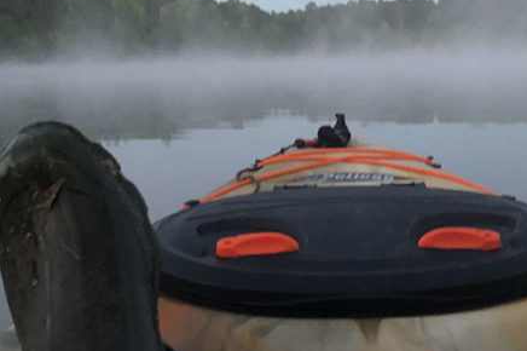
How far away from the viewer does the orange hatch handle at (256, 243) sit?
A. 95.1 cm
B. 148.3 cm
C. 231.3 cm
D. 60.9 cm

A

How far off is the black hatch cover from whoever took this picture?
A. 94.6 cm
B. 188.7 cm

A

